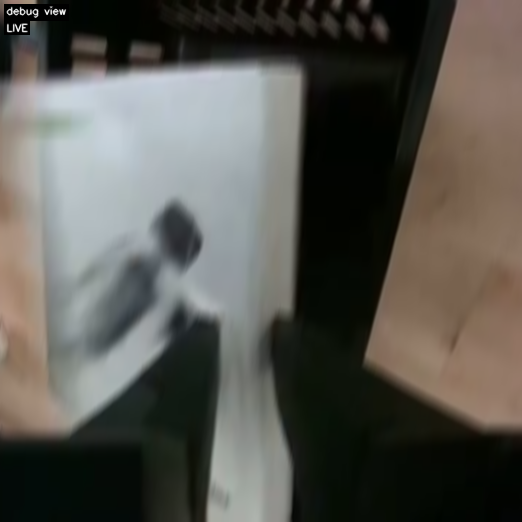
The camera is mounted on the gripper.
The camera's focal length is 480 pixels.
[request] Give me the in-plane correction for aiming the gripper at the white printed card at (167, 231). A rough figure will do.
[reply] You'd go 1 in left and 1 in up.
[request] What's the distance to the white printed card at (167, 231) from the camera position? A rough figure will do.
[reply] Somewhere near 4 in.
